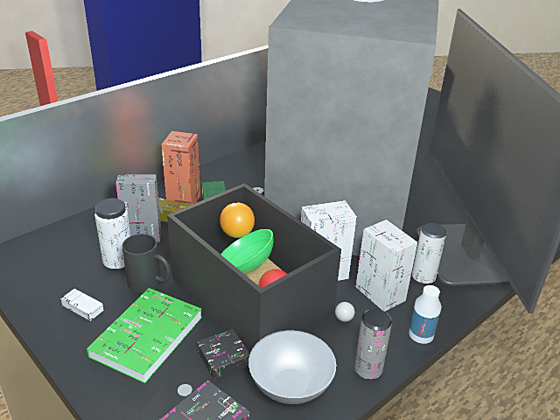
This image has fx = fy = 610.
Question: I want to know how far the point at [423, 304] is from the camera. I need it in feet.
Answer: roughly 3.8 ft

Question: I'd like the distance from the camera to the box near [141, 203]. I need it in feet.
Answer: roughly 4.5 ft

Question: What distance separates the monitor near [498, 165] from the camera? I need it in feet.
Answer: roughly 4.0 ft

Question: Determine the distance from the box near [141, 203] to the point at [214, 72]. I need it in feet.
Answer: roughly 1.5 ft

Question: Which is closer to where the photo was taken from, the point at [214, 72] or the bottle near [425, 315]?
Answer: the bottle near [425, 315]

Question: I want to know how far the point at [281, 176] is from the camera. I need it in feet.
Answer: roughly 4.4 ft

